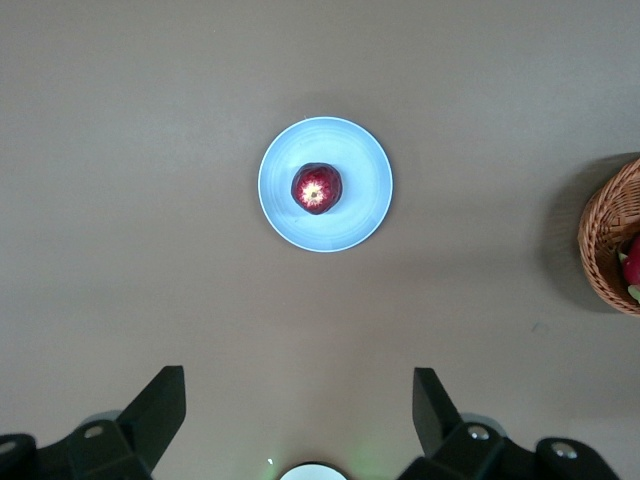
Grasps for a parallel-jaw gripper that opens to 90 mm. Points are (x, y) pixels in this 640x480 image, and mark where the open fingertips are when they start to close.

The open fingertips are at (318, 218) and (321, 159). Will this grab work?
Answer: Yes

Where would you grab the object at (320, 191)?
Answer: [[291, 167], [340, 209]]

